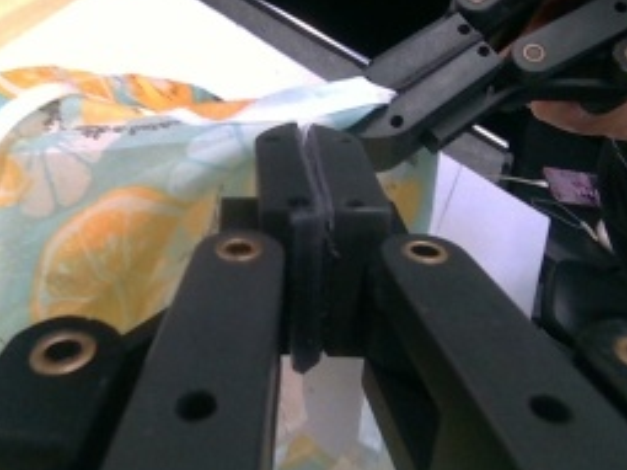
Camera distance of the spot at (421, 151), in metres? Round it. ~0.14 m
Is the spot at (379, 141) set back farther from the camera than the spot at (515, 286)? Nope
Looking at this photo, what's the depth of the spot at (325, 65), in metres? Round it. ~1.40 m
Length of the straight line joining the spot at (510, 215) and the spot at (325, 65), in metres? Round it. ~0.97 m
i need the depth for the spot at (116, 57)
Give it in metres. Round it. ~0.45 m
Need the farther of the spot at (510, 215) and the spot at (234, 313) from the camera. The spot at (510, 215)
